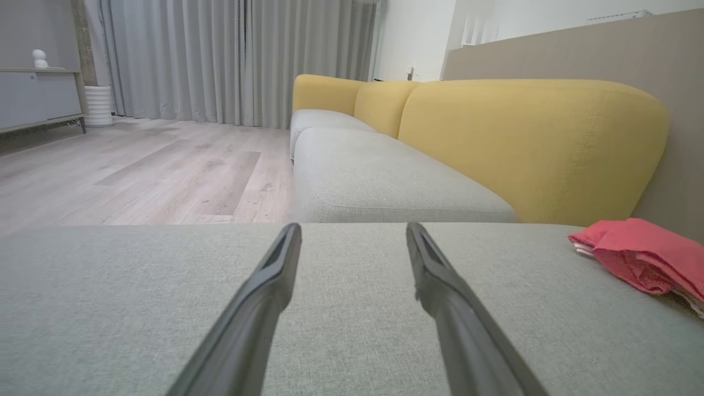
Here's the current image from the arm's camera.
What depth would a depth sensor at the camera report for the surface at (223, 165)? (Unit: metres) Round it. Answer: 1.8
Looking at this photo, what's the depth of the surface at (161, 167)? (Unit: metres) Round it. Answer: 1.6
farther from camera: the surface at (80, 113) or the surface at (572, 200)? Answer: surface at (80, 113)
